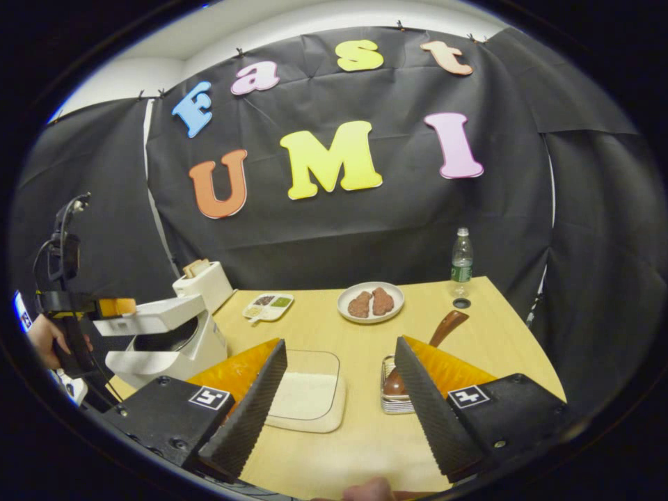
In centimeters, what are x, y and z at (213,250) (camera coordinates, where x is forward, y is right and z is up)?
(92.9, -55.6, 0.1)

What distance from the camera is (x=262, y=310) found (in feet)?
2.254

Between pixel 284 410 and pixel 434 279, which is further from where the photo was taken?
pixel 434 279

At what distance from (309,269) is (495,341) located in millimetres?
707

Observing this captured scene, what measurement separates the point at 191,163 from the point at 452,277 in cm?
117.0

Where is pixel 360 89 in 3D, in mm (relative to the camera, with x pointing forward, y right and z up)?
(686, 105, 750)

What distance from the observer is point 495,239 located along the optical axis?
0.709m

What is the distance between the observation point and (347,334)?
1.732ft

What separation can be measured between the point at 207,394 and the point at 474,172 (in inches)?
36.59

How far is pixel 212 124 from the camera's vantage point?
0.766 meters

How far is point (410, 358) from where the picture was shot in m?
0.108

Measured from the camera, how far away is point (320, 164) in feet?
2.617

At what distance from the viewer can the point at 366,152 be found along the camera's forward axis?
0.758 meters

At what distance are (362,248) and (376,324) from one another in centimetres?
36.3

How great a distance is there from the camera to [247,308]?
709 mm

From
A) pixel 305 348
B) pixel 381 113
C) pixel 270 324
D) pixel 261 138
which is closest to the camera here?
pixel 305 348

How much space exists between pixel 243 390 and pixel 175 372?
282mm

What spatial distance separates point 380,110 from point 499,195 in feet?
1.928

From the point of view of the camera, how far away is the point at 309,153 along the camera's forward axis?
31.20 inches

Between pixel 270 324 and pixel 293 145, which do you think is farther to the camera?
pixel 293 145

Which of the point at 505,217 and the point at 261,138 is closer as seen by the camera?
the point at 505,217

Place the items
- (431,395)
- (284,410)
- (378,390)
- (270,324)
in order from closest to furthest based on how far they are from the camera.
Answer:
(431,395) → (284,410) → (378,390) → (270,324)

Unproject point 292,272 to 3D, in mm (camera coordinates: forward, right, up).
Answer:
(900, -169, -101)
